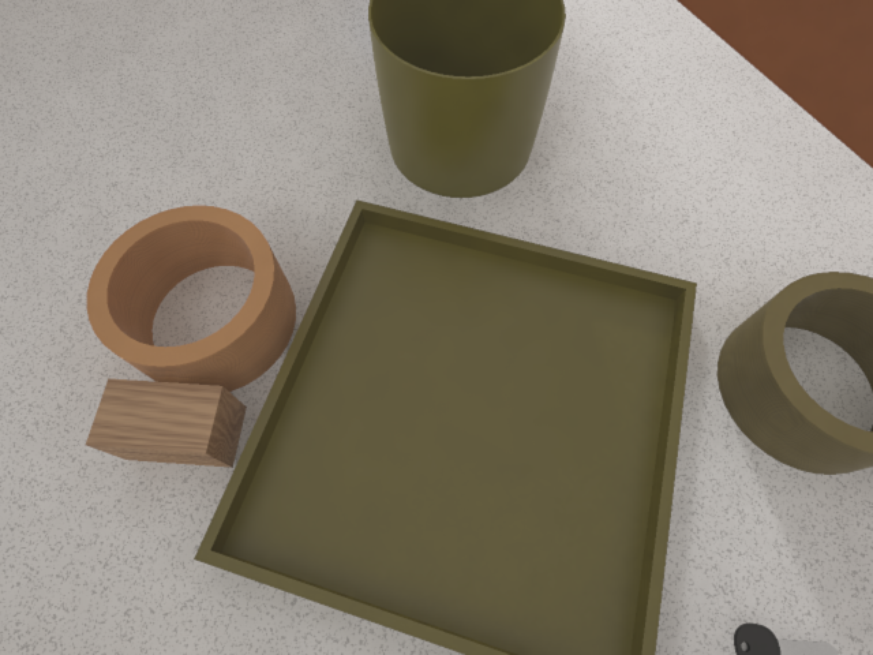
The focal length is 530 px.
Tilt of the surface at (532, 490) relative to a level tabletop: 0°
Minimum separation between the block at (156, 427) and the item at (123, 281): 0.4 cm
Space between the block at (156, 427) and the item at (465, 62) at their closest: 17.8 cm
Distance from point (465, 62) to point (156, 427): 30.9 cm
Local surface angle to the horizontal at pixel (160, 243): 90°
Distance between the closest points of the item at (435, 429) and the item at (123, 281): 0.9 cm
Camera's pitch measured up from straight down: 25°
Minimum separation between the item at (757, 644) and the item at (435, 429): 4.0 cm
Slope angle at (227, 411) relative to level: 90°
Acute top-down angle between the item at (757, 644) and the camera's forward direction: 86°
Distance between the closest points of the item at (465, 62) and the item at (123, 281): 10.5 cm
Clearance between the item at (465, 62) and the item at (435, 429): 3.0 cm
